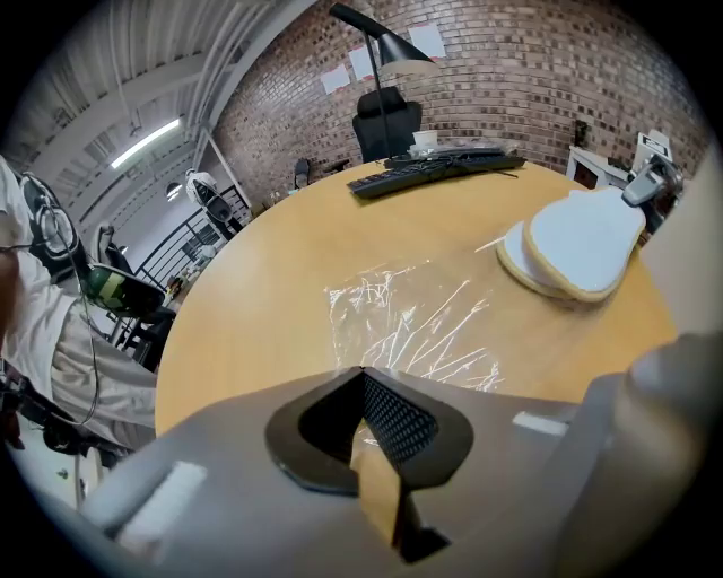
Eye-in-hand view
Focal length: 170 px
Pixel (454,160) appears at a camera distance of 27.6 centimetres.
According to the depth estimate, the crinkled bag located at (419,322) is 12.7 centimetres from the camera.
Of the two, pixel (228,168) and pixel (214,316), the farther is pixel (228,168).
